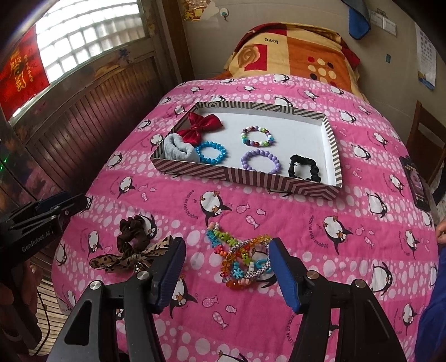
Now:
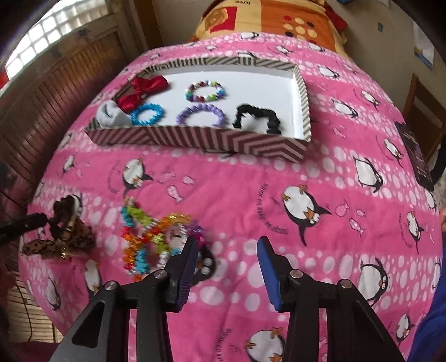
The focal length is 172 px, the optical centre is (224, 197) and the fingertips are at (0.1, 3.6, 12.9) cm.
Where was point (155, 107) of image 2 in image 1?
[218, 146]
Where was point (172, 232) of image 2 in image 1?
[253, 248]
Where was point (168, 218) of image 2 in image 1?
[258, 239]
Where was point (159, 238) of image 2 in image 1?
[247, 253]
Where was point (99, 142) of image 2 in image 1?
[164, 170]
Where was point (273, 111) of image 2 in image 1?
[313, 160]
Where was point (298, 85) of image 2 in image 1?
[329, 136]
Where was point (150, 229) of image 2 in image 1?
[240, 247]
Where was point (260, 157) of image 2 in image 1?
[307, 196]
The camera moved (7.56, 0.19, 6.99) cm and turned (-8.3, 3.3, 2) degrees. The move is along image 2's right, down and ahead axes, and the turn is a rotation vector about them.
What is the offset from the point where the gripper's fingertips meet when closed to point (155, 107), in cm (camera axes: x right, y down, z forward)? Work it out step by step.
Match in image 1: (218, 146)
Lens distortion: too large to triangulate
Depth ≈ 23.3 cm
Right of the camera ≈ -11.0 cm
Down from the camera ≈ -14.5 cm
From the fingertips = (right, down, depth) − fingertips = (-11.0, -14.5, 23.3) − (0.1, 3.6, 12.9) = (-11.1, -18.1, 10.4) cm
Is that point where the fingertips would close? no
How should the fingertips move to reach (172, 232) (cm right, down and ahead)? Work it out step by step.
Match in image 1: (253, 248)
Lens distortion: too large to triangulate
Depth ≈ 15.3 cm
Right of the camera ≈ -4.9 cm
Down from the camera ≈ 3.2 cm
From the fingertips = (right, down, depth) − fingertips = (-4.9, 3.2, 15.3) − (0.1, 3.6, 12.9) = (-5.0, -0.4, 2.4) cm
Is that point where the fingertips would close? no
